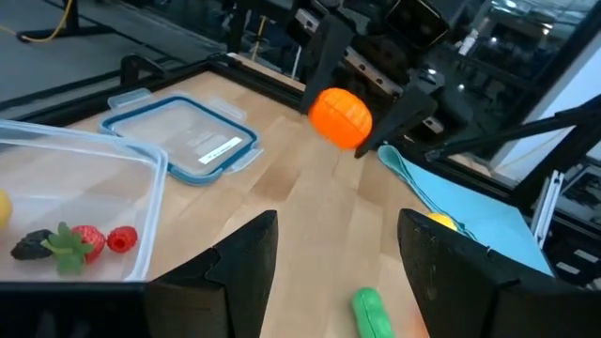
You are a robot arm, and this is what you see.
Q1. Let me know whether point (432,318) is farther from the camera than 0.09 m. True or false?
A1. False

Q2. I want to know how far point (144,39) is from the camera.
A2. 2.77 m

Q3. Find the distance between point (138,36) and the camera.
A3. 2.79 m

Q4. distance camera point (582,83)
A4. 2.55 m

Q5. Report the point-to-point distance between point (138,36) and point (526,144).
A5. 3.73 m

